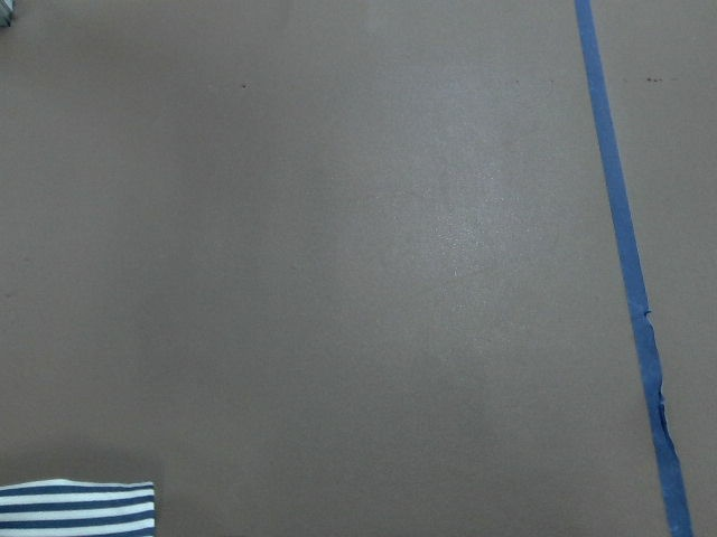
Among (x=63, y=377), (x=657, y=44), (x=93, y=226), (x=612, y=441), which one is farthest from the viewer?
(x=657, y=44)

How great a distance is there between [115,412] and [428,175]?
0.671 ft

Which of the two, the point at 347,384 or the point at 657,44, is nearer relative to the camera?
the point at 347,384

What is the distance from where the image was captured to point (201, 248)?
28.2 centimetres

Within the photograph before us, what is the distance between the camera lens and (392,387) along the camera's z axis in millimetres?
251

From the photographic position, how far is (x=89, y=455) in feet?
0.80

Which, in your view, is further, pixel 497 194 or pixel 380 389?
pixel 497 194

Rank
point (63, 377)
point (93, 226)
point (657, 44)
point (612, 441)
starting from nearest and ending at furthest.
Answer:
point (612, 441), point (63, 377), point (93, 226), point (657, 44)

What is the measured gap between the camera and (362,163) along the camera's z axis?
299mm

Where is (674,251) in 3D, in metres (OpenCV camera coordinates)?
(0.166, -0.008, 0.272)

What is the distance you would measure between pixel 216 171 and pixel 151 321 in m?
0.09

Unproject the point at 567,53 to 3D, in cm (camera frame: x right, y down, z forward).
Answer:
(13.0, -13.4, 32.3)

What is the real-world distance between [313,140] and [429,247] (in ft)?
0.32

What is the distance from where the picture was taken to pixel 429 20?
1.106 ft

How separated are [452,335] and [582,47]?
20.6 centimetres

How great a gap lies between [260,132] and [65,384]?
0.17 m

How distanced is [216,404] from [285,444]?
39 millimetres

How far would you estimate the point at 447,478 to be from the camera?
0.771 feet

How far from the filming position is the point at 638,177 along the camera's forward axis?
28.9 centimetres

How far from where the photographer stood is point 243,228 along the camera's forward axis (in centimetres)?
28.6

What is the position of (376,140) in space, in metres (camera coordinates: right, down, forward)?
(0.010, -0.075, 0.305)

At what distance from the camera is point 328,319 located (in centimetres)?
26.5

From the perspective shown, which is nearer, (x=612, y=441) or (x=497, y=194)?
(x=612, y=441)
